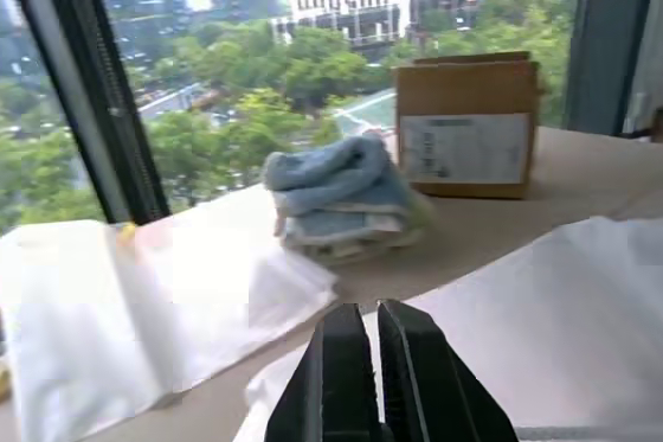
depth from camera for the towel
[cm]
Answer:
39.7
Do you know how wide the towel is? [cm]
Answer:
12.2
